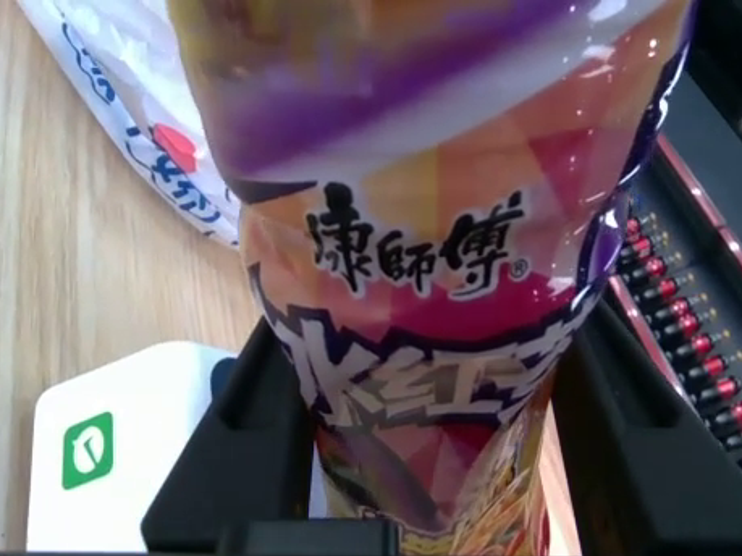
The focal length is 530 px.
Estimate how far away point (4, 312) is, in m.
0.176
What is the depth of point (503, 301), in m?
0.068
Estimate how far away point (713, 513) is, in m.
0.066
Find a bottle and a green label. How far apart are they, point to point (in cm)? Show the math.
Bottle: pixel (429, 188), depth: about 5.7 cm
Green label: pixel (91, 435), depth: about 15.3 cm
Gap in the image plane: about 10.4 cm
Depth gap = 15.3 - 5.7 = 9.6 cm
Distance = sqrt(gap in the image plane^2 + depth gap^2) = sqrt(10.4^2 + 9.6^2) = 14.2 cm
